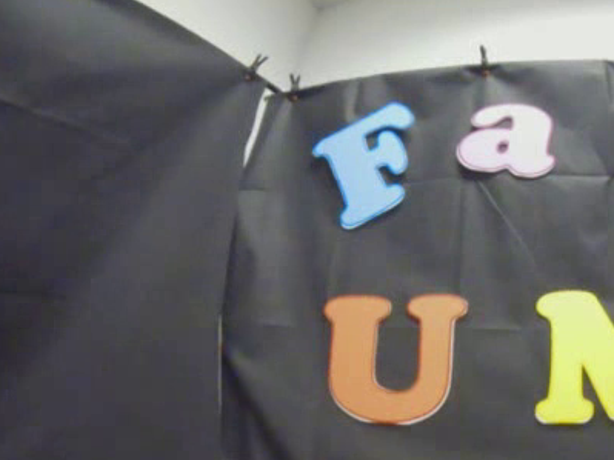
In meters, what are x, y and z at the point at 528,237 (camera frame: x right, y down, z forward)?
(0.450, 0.009, 0.970)

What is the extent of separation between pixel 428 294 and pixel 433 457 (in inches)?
14.83

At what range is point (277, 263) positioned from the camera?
119.1 cm

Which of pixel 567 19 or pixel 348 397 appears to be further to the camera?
pixel 567 19

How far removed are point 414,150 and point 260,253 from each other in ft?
1.506

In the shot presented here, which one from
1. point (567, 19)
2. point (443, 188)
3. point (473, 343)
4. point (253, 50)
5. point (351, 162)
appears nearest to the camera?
point (473, 343)

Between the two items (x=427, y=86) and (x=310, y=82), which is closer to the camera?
(x=427, y=86)

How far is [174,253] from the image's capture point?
3.755 feet

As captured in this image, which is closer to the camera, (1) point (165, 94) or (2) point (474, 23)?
(1) point (165, 94)

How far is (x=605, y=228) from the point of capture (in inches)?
35.56

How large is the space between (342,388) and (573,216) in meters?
0.633

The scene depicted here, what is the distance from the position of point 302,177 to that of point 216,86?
40.8 cm

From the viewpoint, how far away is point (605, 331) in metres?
0.795

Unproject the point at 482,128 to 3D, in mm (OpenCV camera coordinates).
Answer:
(398, -296, 1168)

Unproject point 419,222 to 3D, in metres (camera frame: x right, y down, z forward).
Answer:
(0.246, -0.020, 1.105)

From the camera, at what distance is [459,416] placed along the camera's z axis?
2.762 ft

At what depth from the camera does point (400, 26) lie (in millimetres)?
2188

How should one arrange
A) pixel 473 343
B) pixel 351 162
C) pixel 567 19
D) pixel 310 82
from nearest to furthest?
pixel 473 343, pixel 351 162, pixel 310 82, pixel 567 19

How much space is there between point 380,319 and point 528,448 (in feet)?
1.389

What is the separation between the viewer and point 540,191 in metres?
1.009

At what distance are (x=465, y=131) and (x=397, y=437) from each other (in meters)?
0.826

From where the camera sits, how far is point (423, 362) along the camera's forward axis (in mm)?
928

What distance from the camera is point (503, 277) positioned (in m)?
0.948
